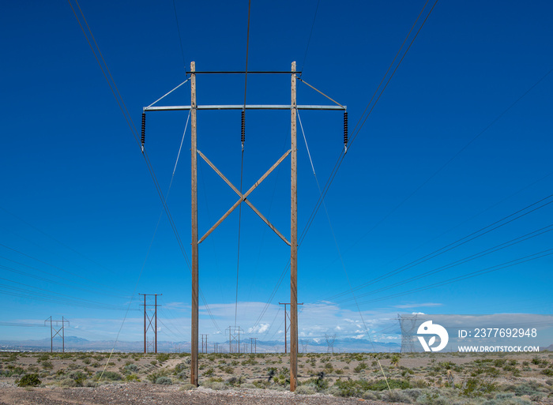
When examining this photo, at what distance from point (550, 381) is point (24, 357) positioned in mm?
73913

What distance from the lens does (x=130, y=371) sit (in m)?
38.9

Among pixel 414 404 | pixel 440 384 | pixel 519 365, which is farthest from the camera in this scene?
pixel 519 365

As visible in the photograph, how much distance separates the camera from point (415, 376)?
37438 mm

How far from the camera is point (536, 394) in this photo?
2350 centimetres

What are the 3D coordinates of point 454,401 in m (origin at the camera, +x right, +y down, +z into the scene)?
(7.87, 8.79, 19.06)

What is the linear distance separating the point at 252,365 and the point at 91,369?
1720 centimetres

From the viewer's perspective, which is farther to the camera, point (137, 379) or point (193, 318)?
point (137, 379)

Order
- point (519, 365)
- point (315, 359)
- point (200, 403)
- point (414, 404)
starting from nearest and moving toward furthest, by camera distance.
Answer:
point (200, 403)
point (414, 404)
point (519, 365)
point (315, 359)

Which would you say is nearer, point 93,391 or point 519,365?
point 93,391

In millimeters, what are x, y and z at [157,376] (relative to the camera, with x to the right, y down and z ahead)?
(-7719, 11335, 28016)

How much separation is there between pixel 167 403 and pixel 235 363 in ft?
134

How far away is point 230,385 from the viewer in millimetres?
21797

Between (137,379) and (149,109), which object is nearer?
(149,109)

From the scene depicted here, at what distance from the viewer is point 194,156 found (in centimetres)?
1962

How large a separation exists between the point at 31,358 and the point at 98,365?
2609cm

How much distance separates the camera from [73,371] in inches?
1625

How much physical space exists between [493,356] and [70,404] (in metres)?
74.4

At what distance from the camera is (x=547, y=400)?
21.1 metres

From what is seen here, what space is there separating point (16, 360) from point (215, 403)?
60.2m

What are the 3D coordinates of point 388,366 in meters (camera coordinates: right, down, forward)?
(12.89, 18.94, 49.75)

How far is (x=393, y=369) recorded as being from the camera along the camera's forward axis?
44875 mm

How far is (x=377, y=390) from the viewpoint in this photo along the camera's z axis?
22.1 meters
